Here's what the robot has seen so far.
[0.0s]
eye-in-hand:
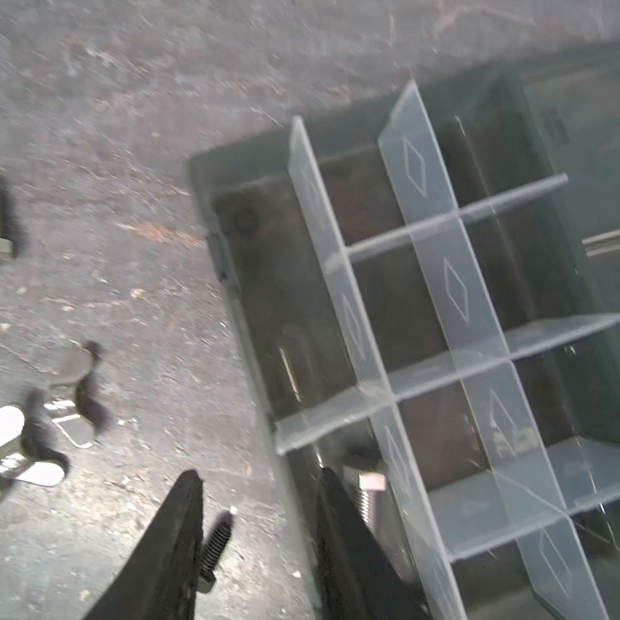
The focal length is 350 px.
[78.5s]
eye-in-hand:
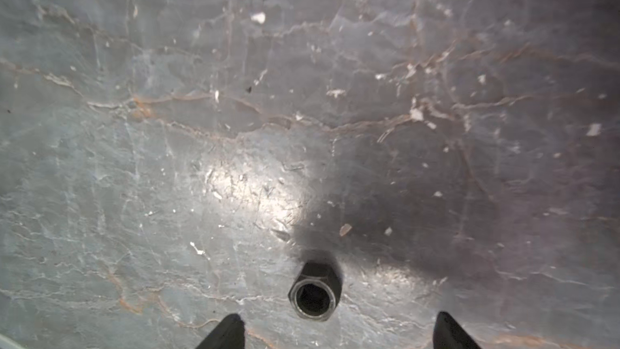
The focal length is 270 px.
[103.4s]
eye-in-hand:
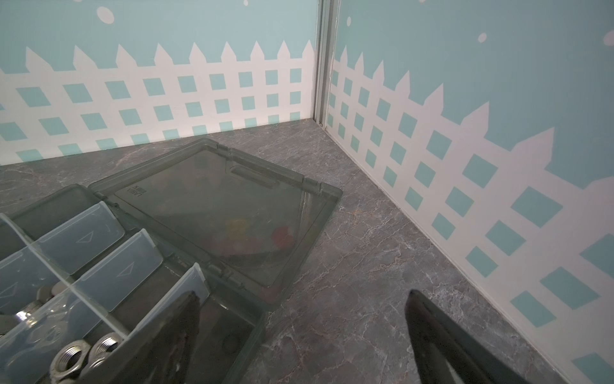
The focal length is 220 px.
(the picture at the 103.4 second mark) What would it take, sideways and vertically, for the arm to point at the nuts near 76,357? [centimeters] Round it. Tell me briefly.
Roughly 19 centimetres left and 12 centimetres down.
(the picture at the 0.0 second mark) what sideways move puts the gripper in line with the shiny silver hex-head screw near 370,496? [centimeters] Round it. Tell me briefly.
Something like 7 centimetres right.
